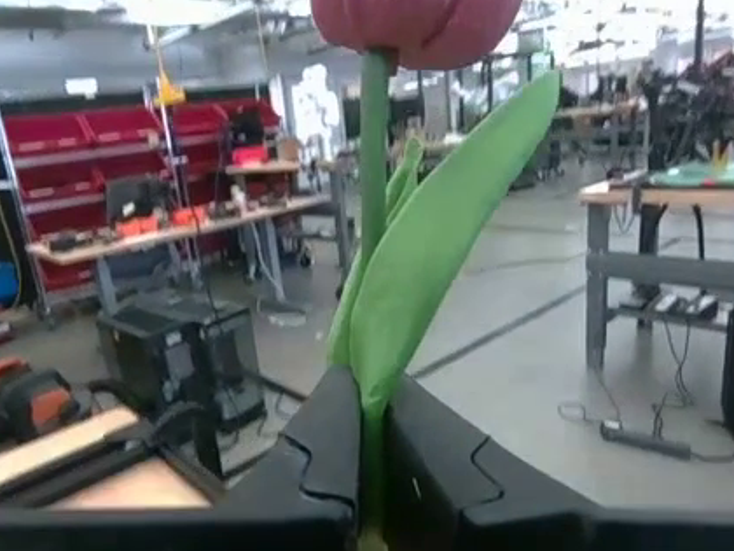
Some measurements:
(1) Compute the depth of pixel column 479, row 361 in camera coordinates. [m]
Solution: approximately 2.96 meters
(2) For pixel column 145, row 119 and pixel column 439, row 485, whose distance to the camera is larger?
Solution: pixel column 145, row 119
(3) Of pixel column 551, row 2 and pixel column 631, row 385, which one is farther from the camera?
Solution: pixel column 551, row 2
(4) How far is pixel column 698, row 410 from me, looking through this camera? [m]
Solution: approximately 2.38 meters
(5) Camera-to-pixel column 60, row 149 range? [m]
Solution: approximately 3.65 meters
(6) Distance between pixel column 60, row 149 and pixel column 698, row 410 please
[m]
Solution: approximately 3.89 meters
